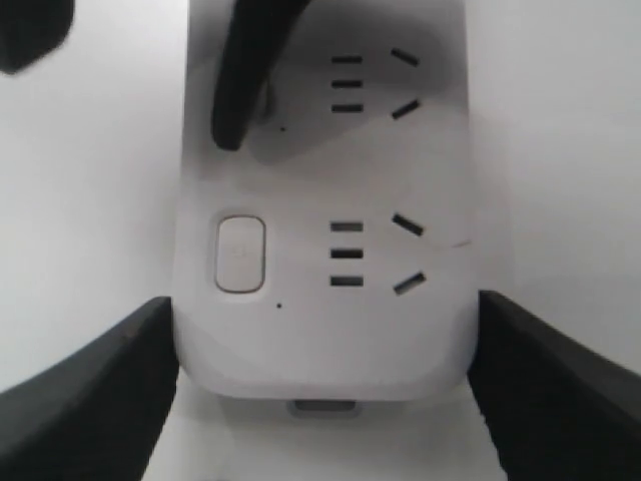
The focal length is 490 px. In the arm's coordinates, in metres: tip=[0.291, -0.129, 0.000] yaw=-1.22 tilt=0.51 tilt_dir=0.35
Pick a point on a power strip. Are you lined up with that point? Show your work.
Power strip: pixel (321, 347)
Going straight down, the gripper lands at: (325, 349)
Offset right in the picture ≈ -0.001 m
Offset up in the picture ≈ 0.003 m
Picture right, in the arm's axes = (cos(yaw), sin(yaw)) = (cos(-1.22), sin(-1.22)) = (0.344, -0.939)
Picture up, in the arm's axes = (-sin(yaw), cos(yaw)) = (0.939, 0.344)
Move = offset right × picture right + offset up × picture up = -0.001 × (0.344, -0.939) + 0.003 × (0.939, 0.344) = (0.002, 0.002) m
Goal = tip + move = (0.291, -0.129) + (0.002, 0.002) = (0.293, -0.127) m
Length of the move = √(0.002² + 0.002²) = 0.003 m
Lined up (within 0.02 m)? 0.003 < 0.02, so yes
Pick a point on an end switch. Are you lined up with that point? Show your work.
End switch: pixel (240, 254)
Going straight down, the gripper lands at: (325, 349)
Offset right in the picture ≈ -0.019 m
Offset up in the picture ≈ 0.023 m
Picture right, in the arm's axes = (cos(yaw), sin(yaw)) = (cos(-1.22), sin(-1.22)) = (0.344, -0.939)
Picture up, in the arm's axes = (-sin(yaw), cos(yaw)) = (0.939, 0.344)
Move = offset right × picture right + offset up × picture up = -0.019 × (0.344, -0.939) + 0.023 × (0.939, 0.344) = (0.015, 0.026) m
Goal = tip + move = (0.291, -0.129) + (0.015, 0.026) = (0.306, -0.103) m
Length of the move = √(0.015² + 0.026²) = 0.030 m
Lined up (within 0.02 m)? 0.030 ≥ 0.02, so no
